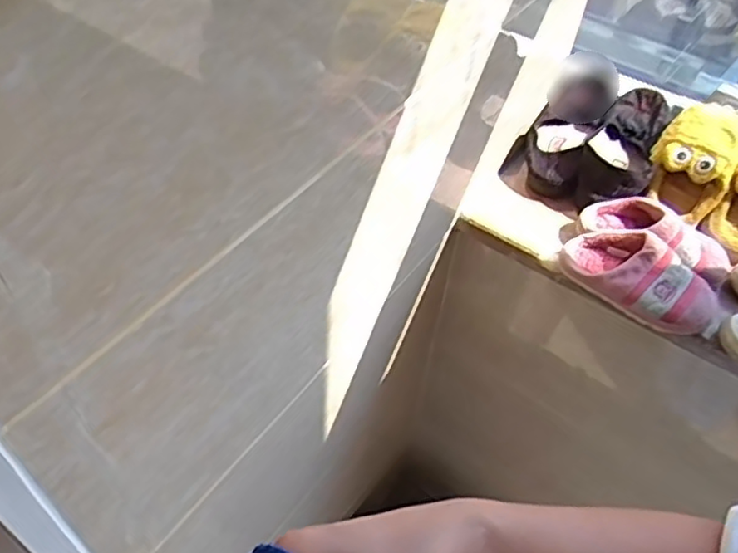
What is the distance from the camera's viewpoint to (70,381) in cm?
37.8

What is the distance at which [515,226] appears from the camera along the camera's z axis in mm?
890

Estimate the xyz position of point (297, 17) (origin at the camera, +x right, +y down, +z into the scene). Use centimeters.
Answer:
(-4.4, -16.0, 39.7)

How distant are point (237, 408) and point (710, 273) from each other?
0.566 meters

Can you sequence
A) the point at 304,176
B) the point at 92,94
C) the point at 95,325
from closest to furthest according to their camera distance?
the point at 92,94 → the point at 95,325 → the point at 304,176

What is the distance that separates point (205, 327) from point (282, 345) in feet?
0.466

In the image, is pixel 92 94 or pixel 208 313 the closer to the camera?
pixel 92 94

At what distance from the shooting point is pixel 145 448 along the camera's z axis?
0.490m

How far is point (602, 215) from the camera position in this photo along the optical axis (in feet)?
2.750

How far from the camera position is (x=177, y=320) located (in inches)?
17.26

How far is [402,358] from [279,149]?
729 mm

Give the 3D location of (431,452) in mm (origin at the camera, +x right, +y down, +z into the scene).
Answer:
(122, 347, 1277)

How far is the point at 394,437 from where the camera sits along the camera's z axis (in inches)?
49.01

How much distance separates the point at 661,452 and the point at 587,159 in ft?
1.669

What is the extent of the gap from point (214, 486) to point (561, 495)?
844mm

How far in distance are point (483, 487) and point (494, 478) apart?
1.64 inches

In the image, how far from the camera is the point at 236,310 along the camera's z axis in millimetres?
498

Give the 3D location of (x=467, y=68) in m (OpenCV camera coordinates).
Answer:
(0.095, -0.201, 0.630)

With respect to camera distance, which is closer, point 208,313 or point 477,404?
point 208,313

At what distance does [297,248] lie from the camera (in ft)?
1.718

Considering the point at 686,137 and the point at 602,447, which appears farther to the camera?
the point at 602,447

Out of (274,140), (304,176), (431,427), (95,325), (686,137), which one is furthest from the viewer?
(431,427)

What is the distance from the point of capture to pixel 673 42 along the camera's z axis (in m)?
1.083
